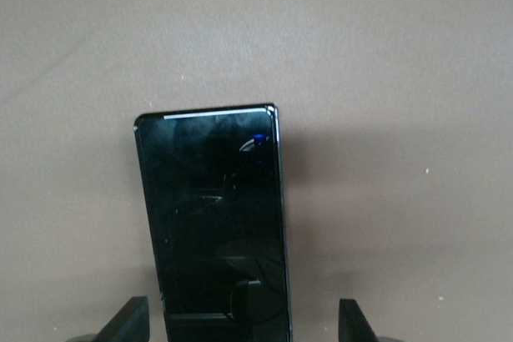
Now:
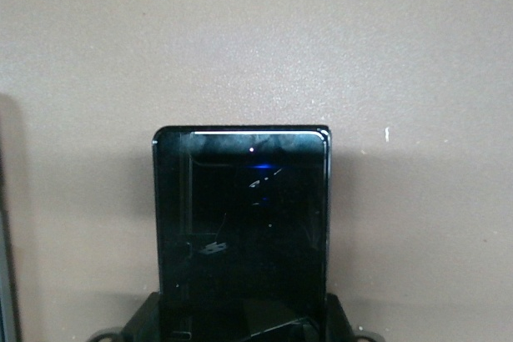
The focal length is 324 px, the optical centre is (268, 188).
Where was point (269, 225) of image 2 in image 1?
moved
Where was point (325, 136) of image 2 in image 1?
moved
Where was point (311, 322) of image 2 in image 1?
moved
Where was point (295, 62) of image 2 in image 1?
out of view
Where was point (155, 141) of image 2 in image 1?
moved
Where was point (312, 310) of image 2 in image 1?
moved
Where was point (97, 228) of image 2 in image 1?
out of view
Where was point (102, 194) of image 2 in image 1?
out of view
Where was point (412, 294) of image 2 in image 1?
out of view
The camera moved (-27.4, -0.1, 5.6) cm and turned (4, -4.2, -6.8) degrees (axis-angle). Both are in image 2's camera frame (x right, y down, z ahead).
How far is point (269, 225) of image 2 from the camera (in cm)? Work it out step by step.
Match in image 1: it moved, so can't triangulate
Estimated depth: about 12.7 cm
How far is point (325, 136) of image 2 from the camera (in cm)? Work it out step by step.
Match in image 1: it moved, so can't triangulate
Estimated depth: about 12.2 cm
